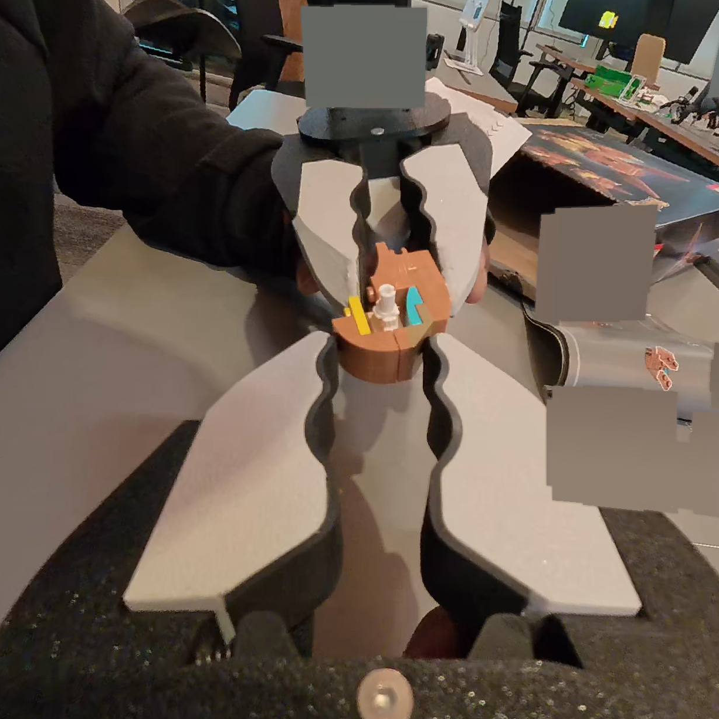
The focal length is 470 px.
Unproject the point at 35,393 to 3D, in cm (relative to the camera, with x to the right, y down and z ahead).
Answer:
(-14.9, 1.7, 22.7)

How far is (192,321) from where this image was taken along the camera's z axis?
289 mm

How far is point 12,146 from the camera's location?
0.237 m

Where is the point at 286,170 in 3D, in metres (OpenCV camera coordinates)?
(-0.030, -0.080, 0.209)

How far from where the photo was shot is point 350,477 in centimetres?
22.1

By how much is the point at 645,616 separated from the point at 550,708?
0.070ft

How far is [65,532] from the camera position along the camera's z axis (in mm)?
181

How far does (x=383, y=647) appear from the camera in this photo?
6.57 inches

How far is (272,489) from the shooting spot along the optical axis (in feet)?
0.259

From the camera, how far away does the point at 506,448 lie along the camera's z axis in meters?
0.086

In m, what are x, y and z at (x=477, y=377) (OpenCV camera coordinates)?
(0.027, 0.005, 0.106)

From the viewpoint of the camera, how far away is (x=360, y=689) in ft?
0.163

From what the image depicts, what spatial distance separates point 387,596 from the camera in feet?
0.594
